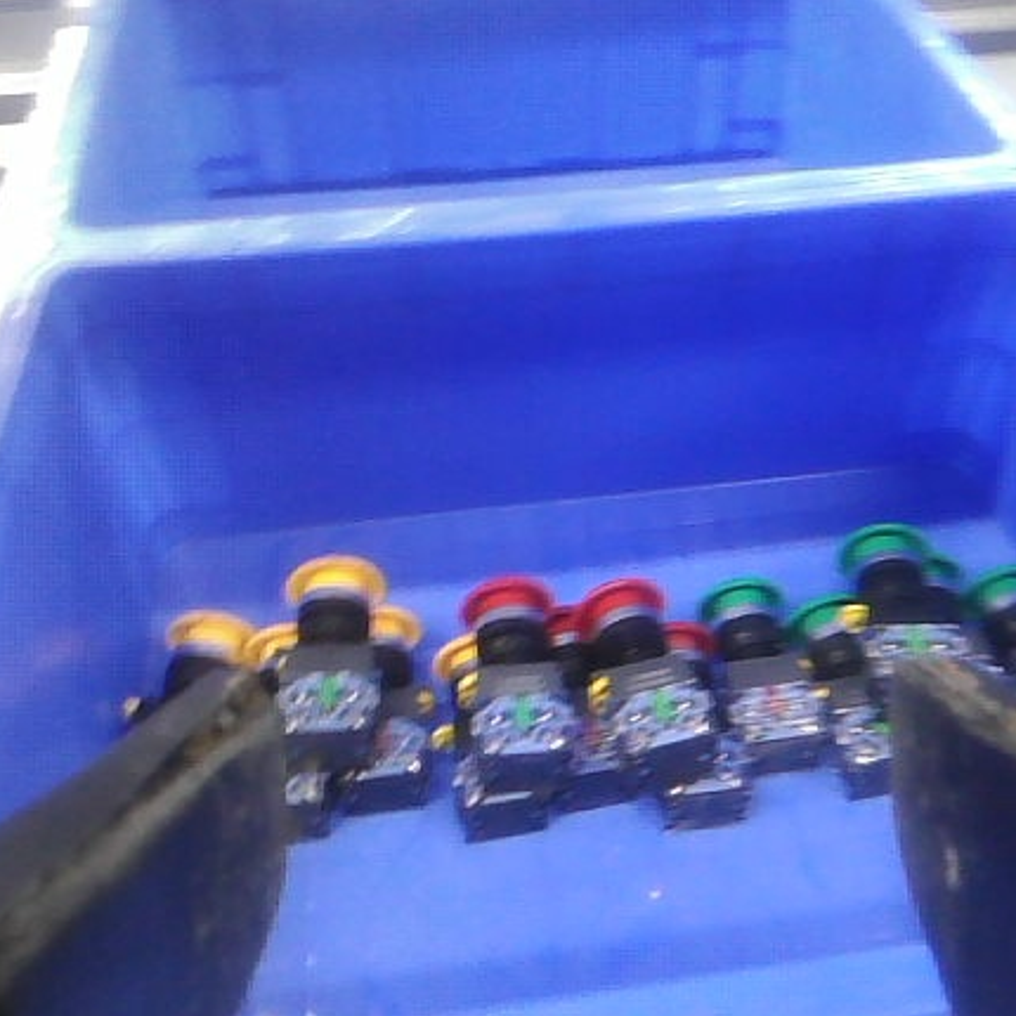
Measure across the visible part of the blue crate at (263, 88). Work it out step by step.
Actual size ≈ 42.9 cm
Edge pixels: (77, 94), (975, 69)
Size in the image = √((975 − 77)² + (94 − 69)²) = 898 px
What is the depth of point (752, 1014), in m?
0.245
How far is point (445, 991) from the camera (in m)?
0.403
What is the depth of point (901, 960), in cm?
25.3
